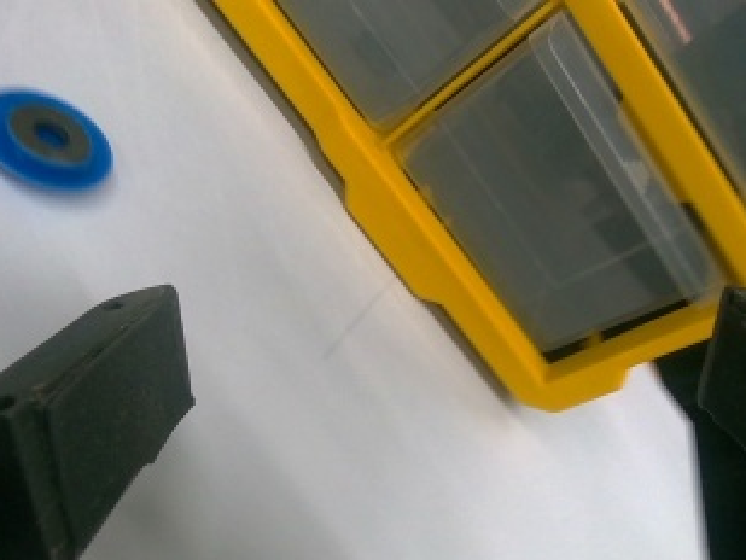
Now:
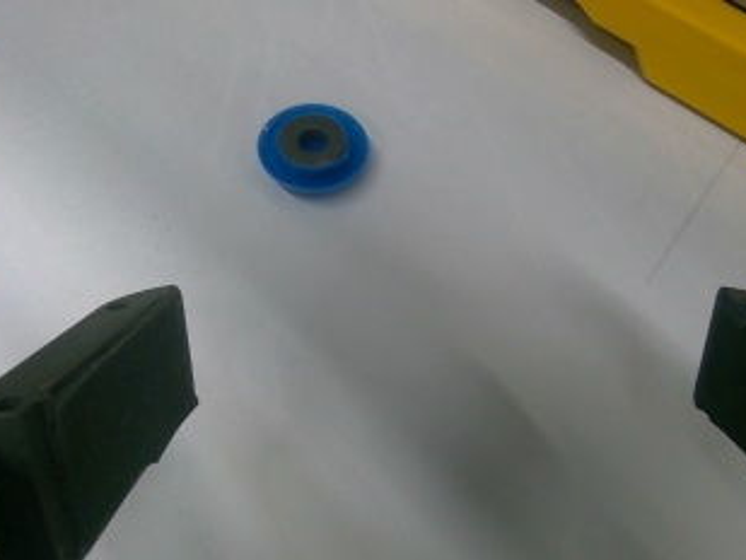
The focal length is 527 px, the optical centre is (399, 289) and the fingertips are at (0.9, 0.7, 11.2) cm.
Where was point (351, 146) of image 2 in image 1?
[94, 157]
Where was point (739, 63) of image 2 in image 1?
[408, 222]
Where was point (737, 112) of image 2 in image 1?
[399, 254]
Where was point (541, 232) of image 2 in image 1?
[252, 297]
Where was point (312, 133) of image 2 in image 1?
[52, 127]
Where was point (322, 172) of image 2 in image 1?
[55, 169]
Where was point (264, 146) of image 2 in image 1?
out of view
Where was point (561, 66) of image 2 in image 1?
[290, 171]
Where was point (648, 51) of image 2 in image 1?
[354, 189]
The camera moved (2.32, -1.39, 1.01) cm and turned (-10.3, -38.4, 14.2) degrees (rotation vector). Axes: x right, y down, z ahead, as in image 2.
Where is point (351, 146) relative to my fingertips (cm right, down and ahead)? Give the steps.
Match in image 1: (94, 157)
Lens distortion: small
Without the rotation = (94, 157) rotated by (10.3, 38.4, -14.2) degrees = (437, 107)
Disparity in x = 437 − 351 = 86 px
Pixels from centre = 437 − 399 = 38 px
Depth = (focal length × move right − pixels from centre × move ahead) / disparity = (527 × 2.32 − 38 × 1.01) / 86 = (1222.64 − 38.38) / 86 = 1184.26 / 86 = 13.8 cm
Right of the camera = (x − centre x) × depth / focal length = (351 − 399) × 13.8 / 527 = -1.3 cm
Down from the camera = (y − centre y) × depth / focal length = (146 − 289) × 13.8 / 527 = -3.7 cm
Offset = (right, down, depth) − fingertips = (-1.3, -3.7, 13.8) − (0.9, 0.7, 11.2) = (-2.2, -4.4, 2.6) cm
Between the fingers? no
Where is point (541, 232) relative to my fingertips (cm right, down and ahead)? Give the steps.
Match in image 1: (252, 297)
Lens distortion: small
Without the rotation = (252, 297) rotated by (10.3, 38.4, -14.2) degrees = (612, 188)
Disparity in x = 612 − 541 = 71 px
Pixels from centre = 612 − 399 = 213 px
Depth = (focal length × move right − pixels from centre × move ahead) / disparity = (527 × 2.32 − 213 × 1.01) / 71 = (1222.64 − 215.13) / 71 = 1007.51 / 71 = 14.2 cm
Right of the camera = (x − centre x) × depth / focal length = (541 − 399) × 14.2 / 527 = 3.8 cm
Down from the camera = (y − centre y) × depth / focal length = (232 − 289) × 14.2 / 527 = -1.5 cm
Offset = (right, down, depth) − fingertips = (3.8, -1.5, 14.2) − (0.9, 0.7, 11.2) = (2.9, -2.2, 3.0) cm
Between the fingers? no
